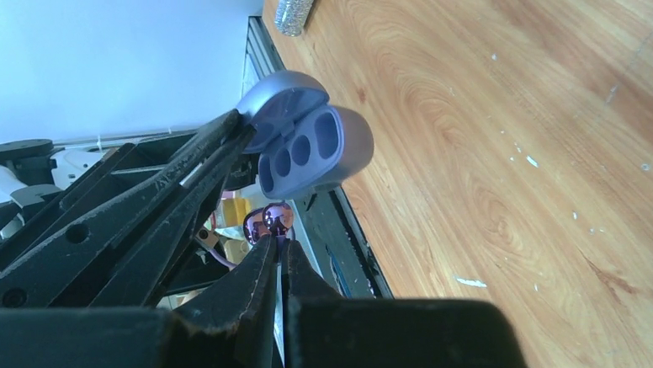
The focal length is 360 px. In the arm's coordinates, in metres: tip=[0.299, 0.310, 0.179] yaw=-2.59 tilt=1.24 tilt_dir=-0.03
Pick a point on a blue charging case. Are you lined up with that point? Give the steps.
Blue charging case: at (312, 142)
Going straight down, the gripper lands at: (550, 194)
Error right in the picture ≈ -0.002 m
Error up in the picture ≈ 0.040 m
Picture right, in the arm's axes = (cos(yaw), sin(yaw)) = (cos(-2.59), sin(-2.59)) = (-0.852, -0.524)
Picture up, in the arm's axes = (-sin(yaw), cos(yaw)) = (0.524, -0.852)
Move = error right · picture right + error up · picture up = -0.002 · (-0.852, -0.524) + 0.040 · (0.524, -0.852) = (0.023, -0.033) m
Goal = tip + move = (0.299, 0.310) + (0.023, -0.033) = (0.322, 0.277) m
Distance to move = √(0.023² + (-0.033)²) = 0.040 m
Lined up (within 0.02 m)? 0.040 ≥ 0.02, so no
